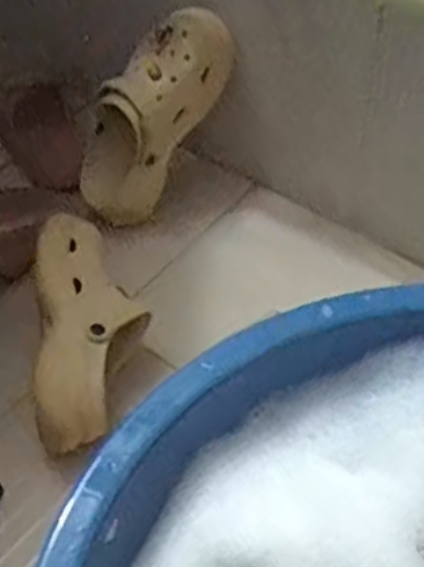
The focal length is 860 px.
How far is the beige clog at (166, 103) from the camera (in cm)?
100.2
